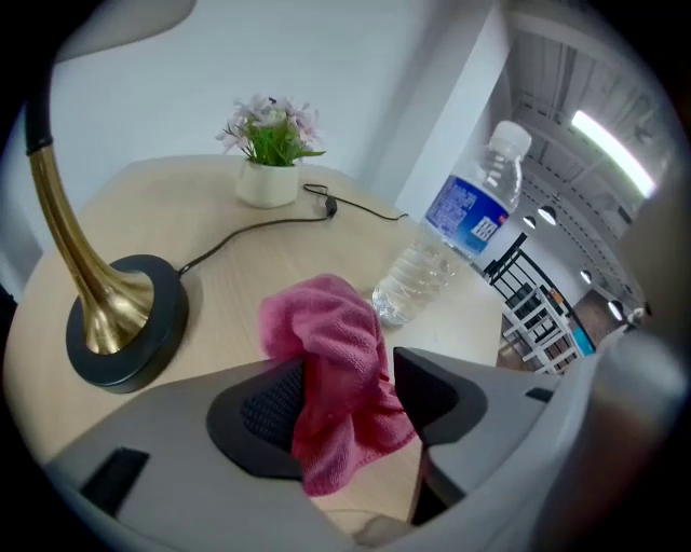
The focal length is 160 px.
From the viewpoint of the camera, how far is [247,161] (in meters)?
0.22

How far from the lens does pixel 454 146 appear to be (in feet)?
2.94

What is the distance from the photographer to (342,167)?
889 mm

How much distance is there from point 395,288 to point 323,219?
219 mm

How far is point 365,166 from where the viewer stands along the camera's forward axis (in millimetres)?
968

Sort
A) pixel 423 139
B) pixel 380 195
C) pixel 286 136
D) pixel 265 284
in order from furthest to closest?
pixel 380 195
pixel 423 139
pixel 286 136
pixel 265 284

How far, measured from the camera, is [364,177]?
40.56 inches

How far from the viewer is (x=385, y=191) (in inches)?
40.33

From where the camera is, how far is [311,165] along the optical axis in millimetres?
718

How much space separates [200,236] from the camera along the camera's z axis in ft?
0.57

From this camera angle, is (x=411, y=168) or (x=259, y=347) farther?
(x=411, y=168)

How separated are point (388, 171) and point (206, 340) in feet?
3.93

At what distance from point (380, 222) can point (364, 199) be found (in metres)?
0.17

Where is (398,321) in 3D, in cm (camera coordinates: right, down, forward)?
(6.5, 6.3, 19.5)

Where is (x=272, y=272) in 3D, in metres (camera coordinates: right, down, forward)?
(-0.089, 0.000, 0.184)

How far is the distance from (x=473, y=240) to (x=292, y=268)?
0.629ft

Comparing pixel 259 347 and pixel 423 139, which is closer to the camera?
pixel 259 347

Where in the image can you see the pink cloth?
(333,372)
